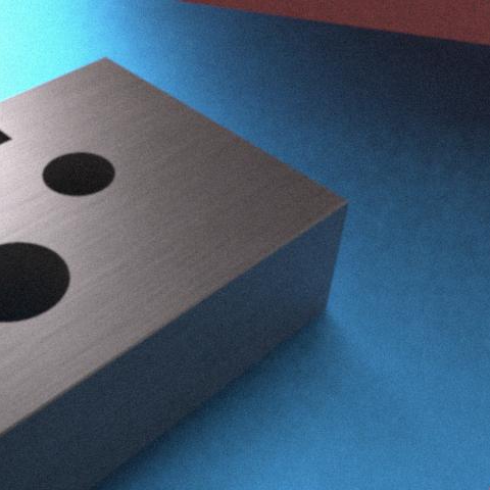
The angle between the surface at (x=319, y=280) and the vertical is 0 deg.
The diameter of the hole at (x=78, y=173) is 2.2 cm.
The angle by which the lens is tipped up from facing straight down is 48 deg.
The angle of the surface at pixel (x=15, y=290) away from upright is 0 deg.
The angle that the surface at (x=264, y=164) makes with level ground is 0 deg.
